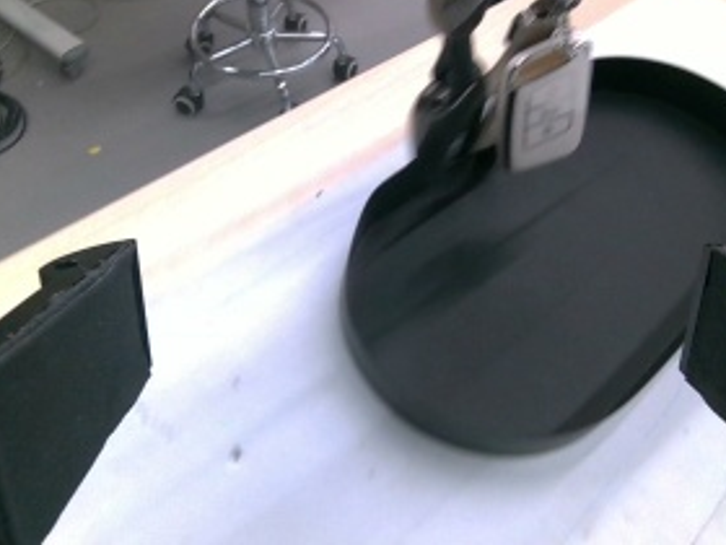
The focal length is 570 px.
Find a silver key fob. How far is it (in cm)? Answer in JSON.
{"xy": [545, 84], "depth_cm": 22.8}
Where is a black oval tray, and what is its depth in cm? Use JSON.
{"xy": [525, 273], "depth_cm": 30.5}
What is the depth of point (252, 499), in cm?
23.4
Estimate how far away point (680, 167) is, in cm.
35.7
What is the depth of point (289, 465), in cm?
24.3
